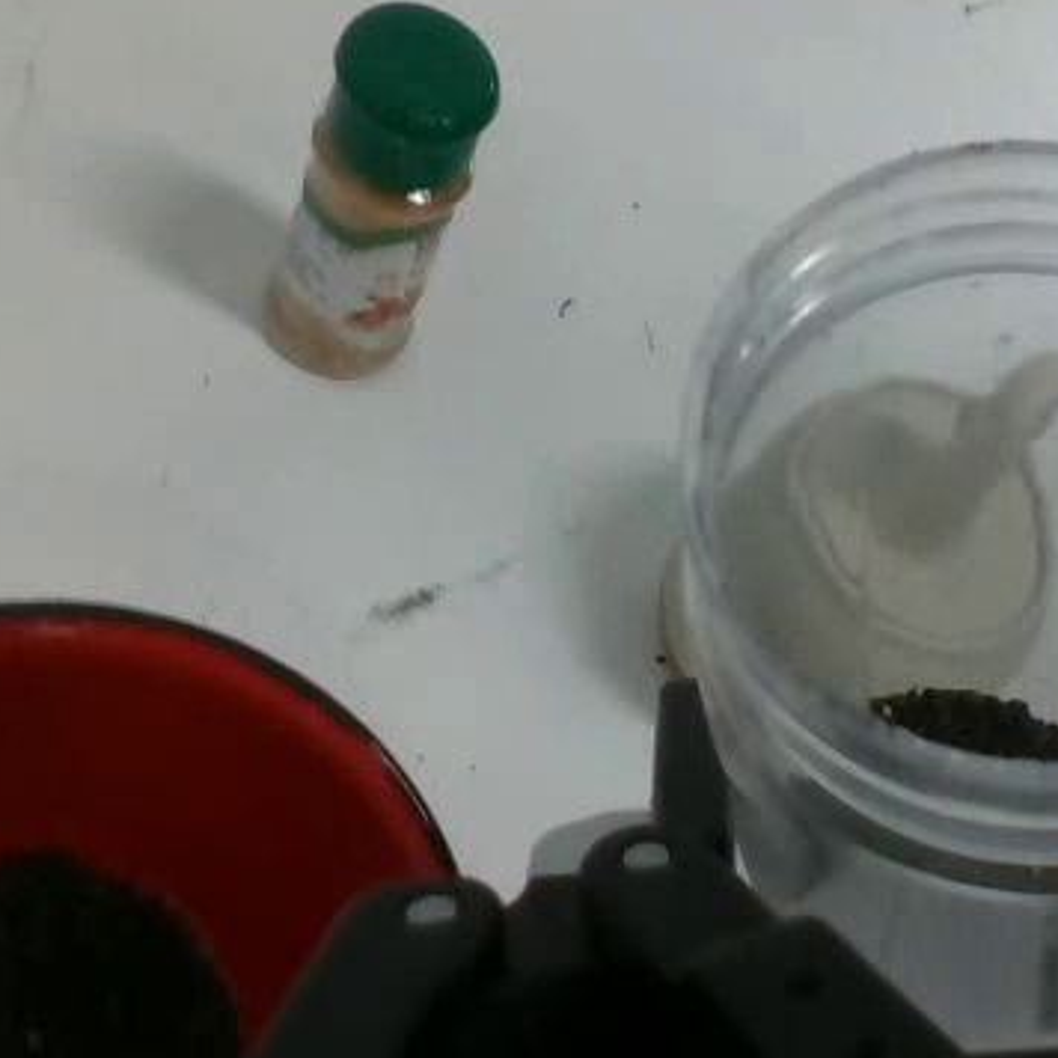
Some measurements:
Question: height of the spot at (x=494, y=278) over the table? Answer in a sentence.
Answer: Measured up from the table, the spot at (x=494, y=278) is at 0 mm.

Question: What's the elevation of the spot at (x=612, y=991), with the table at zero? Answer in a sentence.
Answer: Measured up from the table, the spot at (x=612, y=991) is at 259 mm.

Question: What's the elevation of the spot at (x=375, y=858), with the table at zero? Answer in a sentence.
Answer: The spot at (x=375, y=858) is 52 mm above the table.

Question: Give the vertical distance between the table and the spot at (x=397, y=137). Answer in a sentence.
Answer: Measured up from the table, the spot at (x=397, y=137) is at 94 mm.

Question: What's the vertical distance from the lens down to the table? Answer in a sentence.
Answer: The lens's height over the table is 389 mm.

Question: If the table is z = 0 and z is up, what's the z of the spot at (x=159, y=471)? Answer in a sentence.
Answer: The spot at (x=159, y=471) is 0 mm above the table.

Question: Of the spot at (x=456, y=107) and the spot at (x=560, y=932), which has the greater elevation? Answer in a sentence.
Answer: Of the spot at (x=456, y=107) and the spot at (x=560, y=932), the spot at (x=560, y=932) is higher.

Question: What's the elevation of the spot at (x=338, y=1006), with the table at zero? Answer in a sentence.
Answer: Relative to the table, the height of the spot at (x=338, y=1006) is 265 mm.

